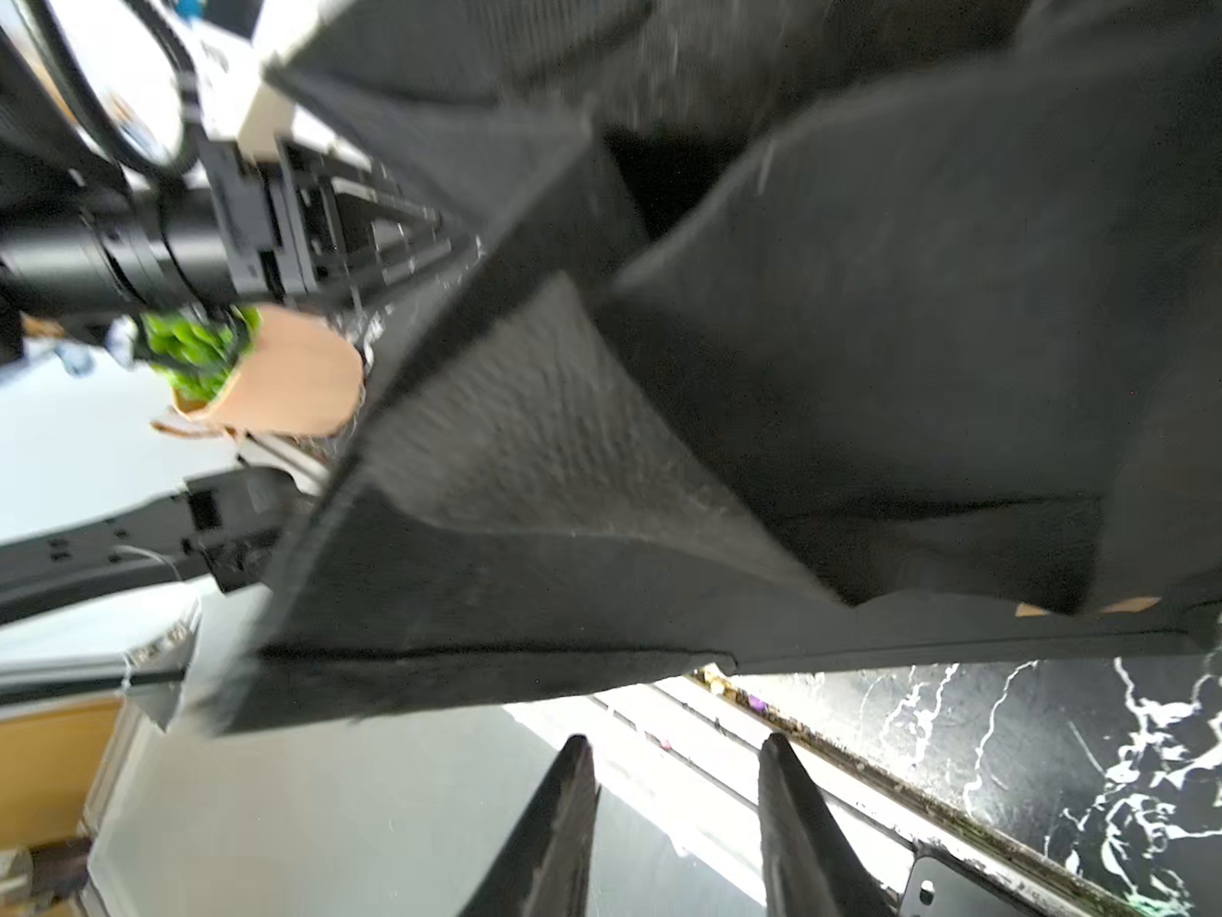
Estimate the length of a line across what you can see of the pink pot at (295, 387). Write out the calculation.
True size ≈ 11.2 cm
Edge pixels: (242, 358), (327, 433)
Size in the image = √((327 - 242)² + (433 - 358)²) = 113 px
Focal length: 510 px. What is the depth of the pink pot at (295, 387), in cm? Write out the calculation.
Depth = focal length × true size / size in the image = 510 × 11.2 / 113 = 50.5 cm
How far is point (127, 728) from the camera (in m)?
0.646
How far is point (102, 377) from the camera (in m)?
0.548
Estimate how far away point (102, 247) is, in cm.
22.8
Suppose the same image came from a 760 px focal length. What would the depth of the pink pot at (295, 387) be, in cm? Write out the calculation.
Depth = focal length × true size / size in the image = 760 × 11.2 / 113 = 75.3 cm
